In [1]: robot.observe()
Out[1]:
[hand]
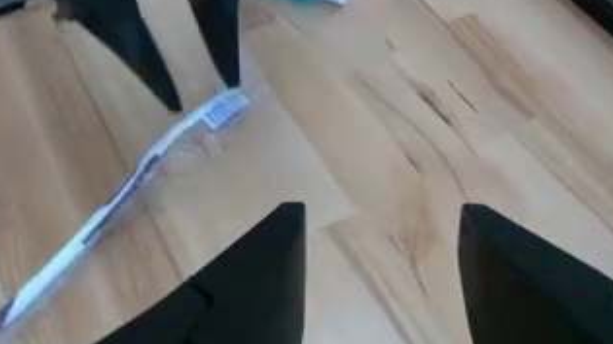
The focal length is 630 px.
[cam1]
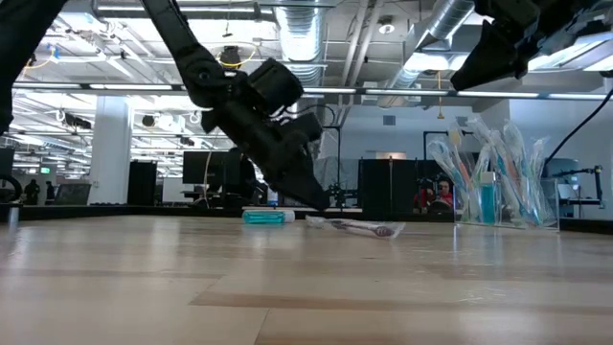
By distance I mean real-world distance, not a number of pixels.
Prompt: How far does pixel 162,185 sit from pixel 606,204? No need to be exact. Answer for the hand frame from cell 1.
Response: Approx. 25 cm.

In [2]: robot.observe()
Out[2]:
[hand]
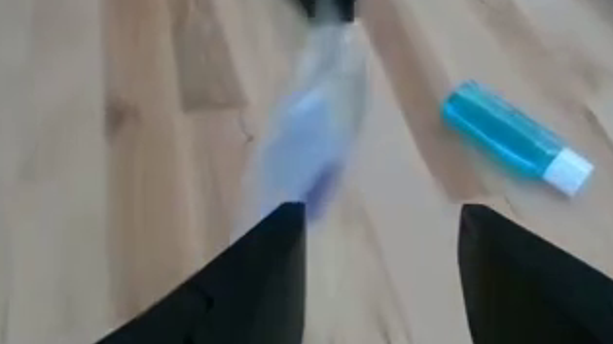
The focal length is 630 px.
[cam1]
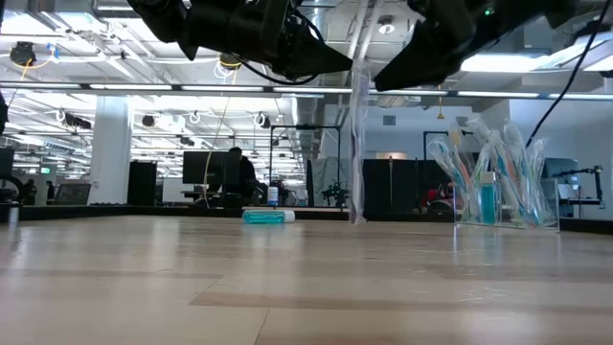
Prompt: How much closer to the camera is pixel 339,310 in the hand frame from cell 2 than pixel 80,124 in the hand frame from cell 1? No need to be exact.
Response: 7 cm.

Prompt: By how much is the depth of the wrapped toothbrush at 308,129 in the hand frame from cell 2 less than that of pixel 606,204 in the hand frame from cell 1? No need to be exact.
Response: 24 cm.

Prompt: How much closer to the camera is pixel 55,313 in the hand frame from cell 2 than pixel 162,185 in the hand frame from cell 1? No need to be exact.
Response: 6 cm.

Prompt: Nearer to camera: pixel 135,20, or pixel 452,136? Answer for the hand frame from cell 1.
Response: Pixel 135,20.

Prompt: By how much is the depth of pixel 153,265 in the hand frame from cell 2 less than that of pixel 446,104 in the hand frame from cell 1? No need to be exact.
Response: 8 cm.

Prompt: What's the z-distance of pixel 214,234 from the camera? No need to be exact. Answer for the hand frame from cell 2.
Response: Approx. 32 cm.

